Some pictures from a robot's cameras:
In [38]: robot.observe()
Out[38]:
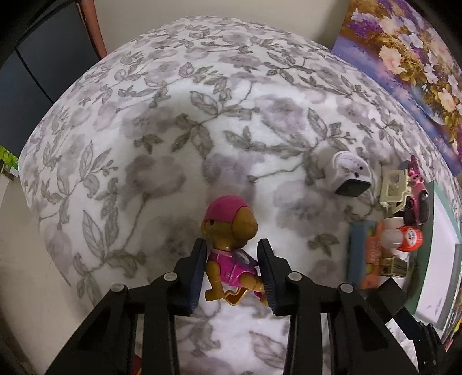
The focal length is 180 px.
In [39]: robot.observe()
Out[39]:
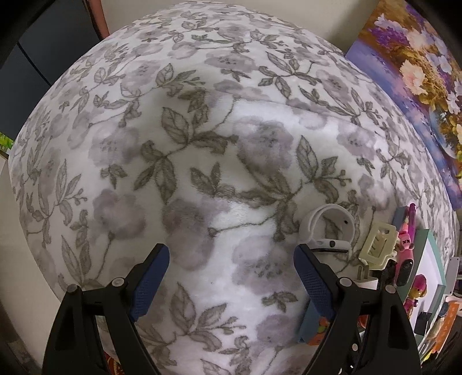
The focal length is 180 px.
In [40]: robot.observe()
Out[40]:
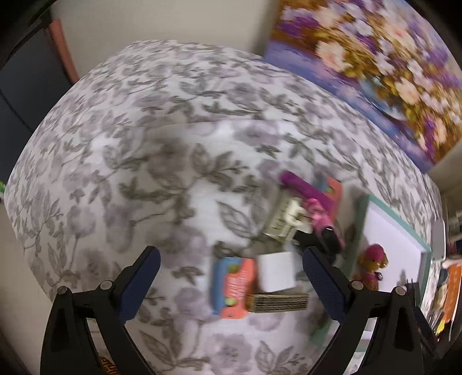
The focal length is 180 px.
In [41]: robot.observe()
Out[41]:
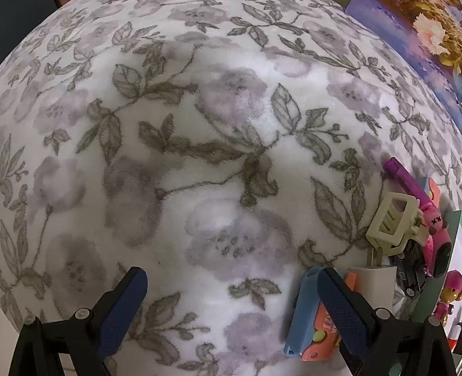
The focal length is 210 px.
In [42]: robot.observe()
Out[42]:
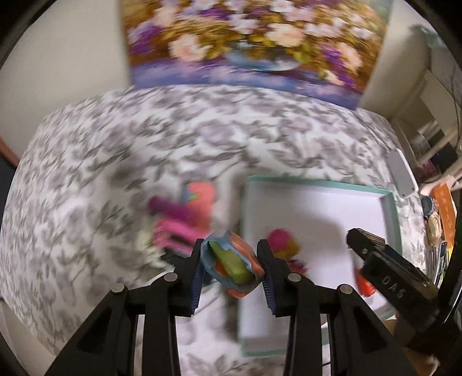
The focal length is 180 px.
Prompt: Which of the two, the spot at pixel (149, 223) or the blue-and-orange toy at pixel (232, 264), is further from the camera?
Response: spot at pixel (149, 223)

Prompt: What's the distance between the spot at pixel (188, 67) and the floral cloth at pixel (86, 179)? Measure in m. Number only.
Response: 0.310

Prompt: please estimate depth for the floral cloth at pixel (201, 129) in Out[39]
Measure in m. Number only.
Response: 0.167

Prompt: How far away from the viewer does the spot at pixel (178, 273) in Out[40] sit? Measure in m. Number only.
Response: 0.182

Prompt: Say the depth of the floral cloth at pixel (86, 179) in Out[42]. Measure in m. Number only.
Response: 0.244

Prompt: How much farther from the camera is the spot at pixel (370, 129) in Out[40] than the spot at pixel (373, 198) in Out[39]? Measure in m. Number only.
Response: 0.125

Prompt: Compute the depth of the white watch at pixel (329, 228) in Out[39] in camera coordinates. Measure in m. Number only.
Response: 0.159

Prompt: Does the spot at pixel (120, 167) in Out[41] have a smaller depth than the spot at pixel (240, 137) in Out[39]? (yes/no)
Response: Yes.

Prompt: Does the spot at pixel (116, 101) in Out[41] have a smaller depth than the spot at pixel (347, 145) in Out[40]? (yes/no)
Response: Yes.

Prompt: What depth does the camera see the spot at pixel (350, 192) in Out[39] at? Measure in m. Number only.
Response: 0.168

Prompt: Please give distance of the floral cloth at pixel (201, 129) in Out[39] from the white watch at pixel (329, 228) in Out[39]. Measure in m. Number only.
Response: 0.163

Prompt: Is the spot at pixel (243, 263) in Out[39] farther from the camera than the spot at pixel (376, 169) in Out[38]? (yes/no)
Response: No.

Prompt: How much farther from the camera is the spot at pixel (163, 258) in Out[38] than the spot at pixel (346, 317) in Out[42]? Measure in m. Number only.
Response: 0.093

